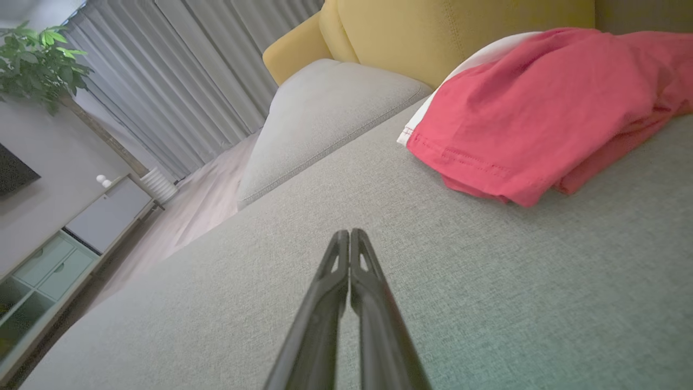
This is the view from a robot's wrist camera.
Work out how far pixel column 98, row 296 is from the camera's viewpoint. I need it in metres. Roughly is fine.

In camera coordinates, pixel column 98, row 296 has a depth of 1.8 m.

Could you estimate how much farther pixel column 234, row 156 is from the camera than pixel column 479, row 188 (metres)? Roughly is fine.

The extra depth of pixel column 234, row 156 over pixel column 479, row 188 is 2.8 m.

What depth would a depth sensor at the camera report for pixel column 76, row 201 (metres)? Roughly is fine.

The distance from the camera to pixel column 76, row 201 is 2.3 m.

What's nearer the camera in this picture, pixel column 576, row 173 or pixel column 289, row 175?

Of pixel column 576, row 173 and pixel column 289, row 175, nearest the camera position is pixel column 576, row 173.

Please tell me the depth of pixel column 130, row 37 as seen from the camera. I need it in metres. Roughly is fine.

The depth at pixel column 130, row 37 is 2.9 m.

